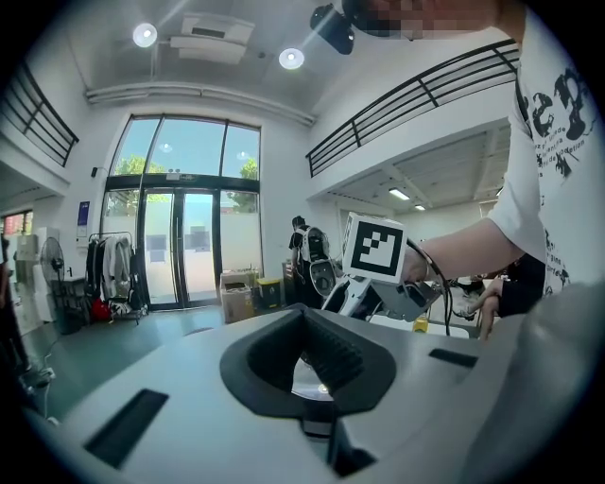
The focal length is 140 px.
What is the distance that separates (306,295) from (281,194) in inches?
118.70

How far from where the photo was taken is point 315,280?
2.299 metres

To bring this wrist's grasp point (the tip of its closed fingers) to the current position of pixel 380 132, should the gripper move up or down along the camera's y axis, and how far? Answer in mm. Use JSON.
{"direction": "up", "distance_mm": 2620}

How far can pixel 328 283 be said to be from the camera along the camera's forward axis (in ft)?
7.758

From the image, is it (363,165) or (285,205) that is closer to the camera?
(363,165)

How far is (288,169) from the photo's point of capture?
14.336ft

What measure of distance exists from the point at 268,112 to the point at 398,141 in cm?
421.1

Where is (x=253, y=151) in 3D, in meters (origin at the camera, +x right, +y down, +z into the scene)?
(-1.585, -2.865, 4.076)

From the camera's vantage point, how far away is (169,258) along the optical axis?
9.074 feet

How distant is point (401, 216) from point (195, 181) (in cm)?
916.0

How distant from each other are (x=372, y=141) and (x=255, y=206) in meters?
3.544

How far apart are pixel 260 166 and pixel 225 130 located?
1.786 metres

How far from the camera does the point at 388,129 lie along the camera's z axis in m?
2.492

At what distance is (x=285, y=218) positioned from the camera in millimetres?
4254

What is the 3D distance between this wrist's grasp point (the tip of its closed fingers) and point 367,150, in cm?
384.8

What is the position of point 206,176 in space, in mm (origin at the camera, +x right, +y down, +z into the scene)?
(-2634, -1745, 3297)

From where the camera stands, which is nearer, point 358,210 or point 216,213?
point 216,213

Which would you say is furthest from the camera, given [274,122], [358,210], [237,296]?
[358,210]

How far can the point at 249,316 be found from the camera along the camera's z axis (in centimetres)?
266.3

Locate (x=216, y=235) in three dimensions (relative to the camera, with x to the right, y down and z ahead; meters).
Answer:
(-2.288, -0.105, 3.435)

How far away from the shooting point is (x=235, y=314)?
2.528m

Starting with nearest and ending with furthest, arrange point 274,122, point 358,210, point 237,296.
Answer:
point 237,296
point 274,122
point 358,210

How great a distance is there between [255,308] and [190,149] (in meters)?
4.712

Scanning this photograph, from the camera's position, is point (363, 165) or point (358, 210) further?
point (358, 210)

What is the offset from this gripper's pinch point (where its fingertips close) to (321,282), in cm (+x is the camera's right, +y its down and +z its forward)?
(31.4, 66.1, 222.6)

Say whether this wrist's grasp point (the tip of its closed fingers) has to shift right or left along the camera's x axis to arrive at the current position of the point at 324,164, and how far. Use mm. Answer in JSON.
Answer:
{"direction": "right", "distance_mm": 683}

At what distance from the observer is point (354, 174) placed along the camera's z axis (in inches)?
128.64
